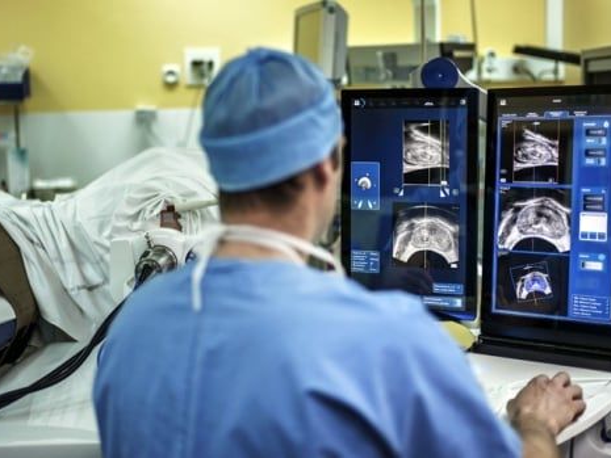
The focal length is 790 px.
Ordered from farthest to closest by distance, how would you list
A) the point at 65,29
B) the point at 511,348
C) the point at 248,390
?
the point at 65,29 → the point at 511,348 → the point at 248,390

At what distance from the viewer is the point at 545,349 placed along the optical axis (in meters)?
1.61

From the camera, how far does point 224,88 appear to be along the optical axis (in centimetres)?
93

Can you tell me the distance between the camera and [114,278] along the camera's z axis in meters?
1.79

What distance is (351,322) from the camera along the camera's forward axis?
2.80ft

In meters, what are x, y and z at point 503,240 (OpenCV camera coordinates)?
(0.40, 0.02, 1.62)

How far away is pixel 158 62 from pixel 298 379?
3.63 metres

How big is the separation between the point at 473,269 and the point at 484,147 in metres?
0.27

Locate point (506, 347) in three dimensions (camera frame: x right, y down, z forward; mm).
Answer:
(409, 241, 1639)

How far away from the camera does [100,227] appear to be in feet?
7.05

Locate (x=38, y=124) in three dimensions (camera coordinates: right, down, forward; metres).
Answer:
(-1.44, -0.57, 4.21)

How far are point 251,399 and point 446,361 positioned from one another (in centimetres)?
22

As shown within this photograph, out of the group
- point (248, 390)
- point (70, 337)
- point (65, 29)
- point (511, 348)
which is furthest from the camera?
point (65, 29)

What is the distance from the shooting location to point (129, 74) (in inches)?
166

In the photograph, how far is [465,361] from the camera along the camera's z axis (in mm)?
939

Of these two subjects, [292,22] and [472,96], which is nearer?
[472,96]

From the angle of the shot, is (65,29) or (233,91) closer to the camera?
(233,91)

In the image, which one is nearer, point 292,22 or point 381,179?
point 381,179

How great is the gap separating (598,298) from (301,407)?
0.93 metres

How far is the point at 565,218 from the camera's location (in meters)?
1.57

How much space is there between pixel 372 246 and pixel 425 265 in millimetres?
118

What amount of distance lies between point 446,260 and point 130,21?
301cm

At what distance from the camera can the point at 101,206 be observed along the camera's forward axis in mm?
2214
